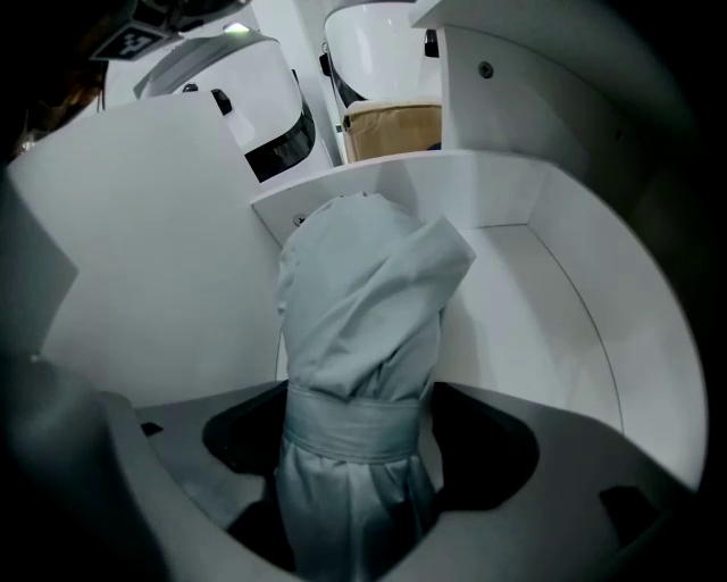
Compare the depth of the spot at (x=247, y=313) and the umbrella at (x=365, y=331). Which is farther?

spot at (x=247, y=313)

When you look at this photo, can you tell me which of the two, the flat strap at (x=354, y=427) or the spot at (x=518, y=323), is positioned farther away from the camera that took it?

spot at (x=518, y=323)

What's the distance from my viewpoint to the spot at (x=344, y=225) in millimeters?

96

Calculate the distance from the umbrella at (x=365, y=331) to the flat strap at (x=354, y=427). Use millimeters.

51

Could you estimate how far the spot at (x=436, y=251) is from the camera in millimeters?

87

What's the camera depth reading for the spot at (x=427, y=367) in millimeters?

88

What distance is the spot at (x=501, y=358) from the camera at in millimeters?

98

